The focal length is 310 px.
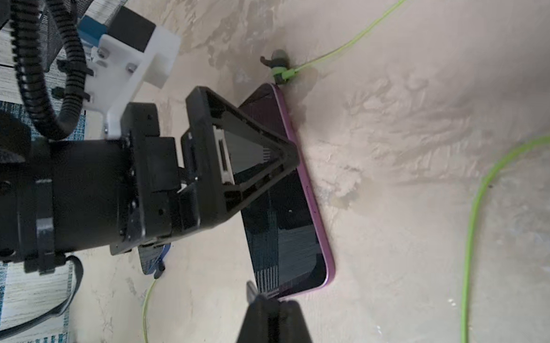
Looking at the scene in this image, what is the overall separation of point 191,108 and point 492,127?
15.5 cm

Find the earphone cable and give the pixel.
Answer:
(466, 280)

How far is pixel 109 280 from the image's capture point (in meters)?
0.508

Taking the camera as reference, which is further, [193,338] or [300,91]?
[193,338]

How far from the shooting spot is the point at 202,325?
313 millimetres

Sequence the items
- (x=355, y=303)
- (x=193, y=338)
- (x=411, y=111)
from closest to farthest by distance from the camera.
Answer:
(x=411, y=111)
(x=355, y=303)
(x=193, y=338)

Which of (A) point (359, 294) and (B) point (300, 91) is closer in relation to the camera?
(A) point (359, 294)

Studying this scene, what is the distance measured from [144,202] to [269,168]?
0.075m

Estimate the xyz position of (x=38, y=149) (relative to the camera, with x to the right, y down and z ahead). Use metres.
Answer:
(-0.118, -0.011, 0.156)

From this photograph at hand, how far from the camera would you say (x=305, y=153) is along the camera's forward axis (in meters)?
0.232

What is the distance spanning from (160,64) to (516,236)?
9.02 inches

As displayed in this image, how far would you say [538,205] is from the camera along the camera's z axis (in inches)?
5.41

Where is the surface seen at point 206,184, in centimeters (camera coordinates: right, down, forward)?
(-3.6, 0.6, 16.5)

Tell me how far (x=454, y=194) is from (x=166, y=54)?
20.4 cm

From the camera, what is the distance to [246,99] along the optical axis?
0.286m

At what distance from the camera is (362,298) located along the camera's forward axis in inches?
7.66

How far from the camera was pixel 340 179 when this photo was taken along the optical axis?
0.210m

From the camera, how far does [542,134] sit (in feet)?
0.449
